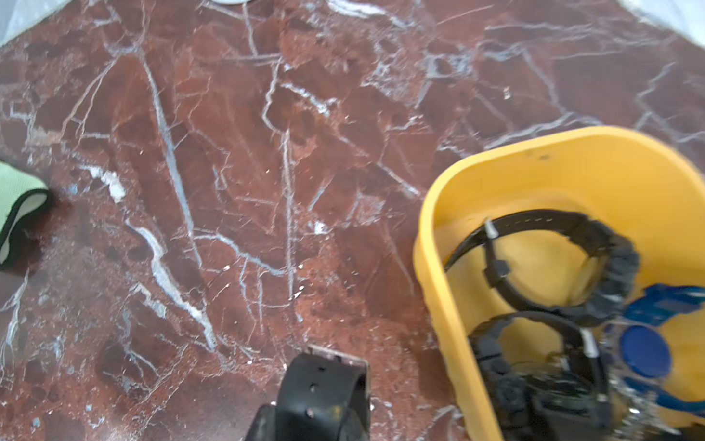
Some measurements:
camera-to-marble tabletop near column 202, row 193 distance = 26.1 cm.
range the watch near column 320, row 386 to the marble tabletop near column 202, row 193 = 21.9 cm.
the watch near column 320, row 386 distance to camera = 9.0 cm.
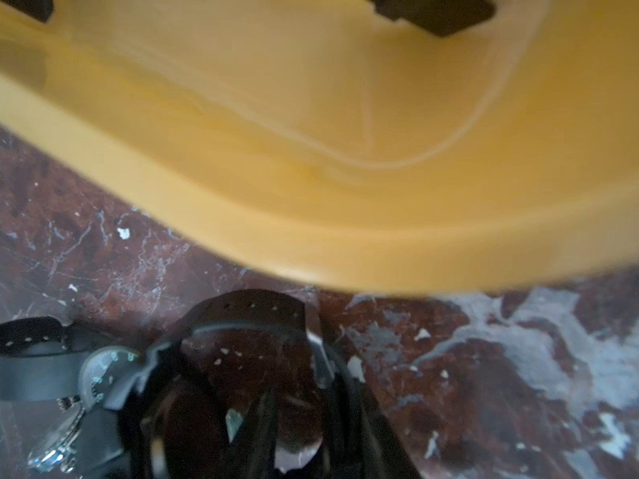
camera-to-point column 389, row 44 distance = 7.9 cm.
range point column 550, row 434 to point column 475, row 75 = 10.1 cm.
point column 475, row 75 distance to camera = 7.4 cm.
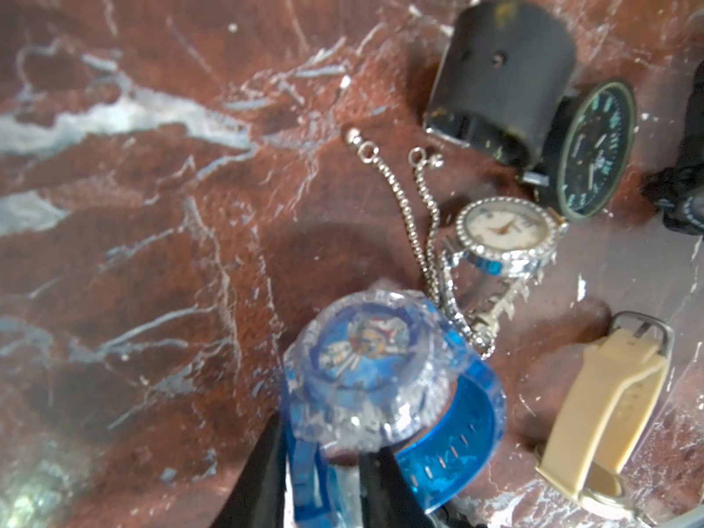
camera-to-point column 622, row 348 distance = 13.5 cm.
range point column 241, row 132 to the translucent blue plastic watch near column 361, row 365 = 5.9 cm.
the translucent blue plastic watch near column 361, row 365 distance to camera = 6.4 cm.
